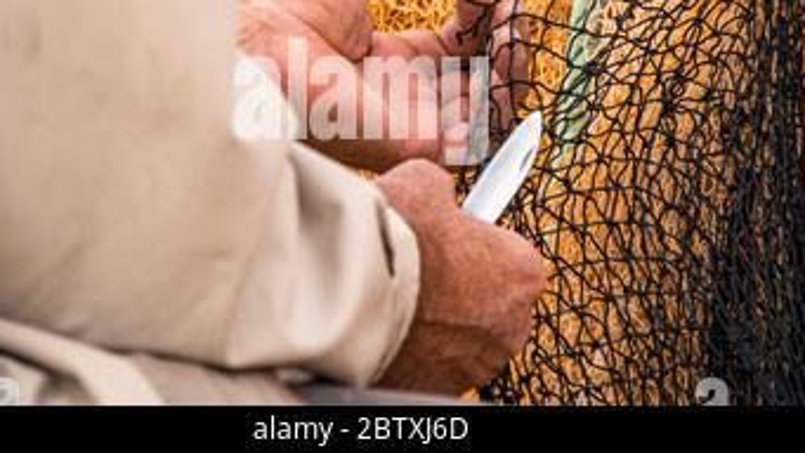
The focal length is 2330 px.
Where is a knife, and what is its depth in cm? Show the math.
Location: (506, 171)
Endpoints: (478, 218), (541, 114)
Apparent span = sqrt((541 - 478)**2 + (218 - 114)**2) = 122 px
Actual span ~ 6.5 cm
Distance from the camera = focal length * actual span / apparent span = 2330 * 6.5 / 122 = 124.1 cm
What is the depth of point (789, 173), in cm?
142.6
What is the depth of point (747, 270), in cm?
139.4
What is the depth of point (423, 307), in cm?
100.3
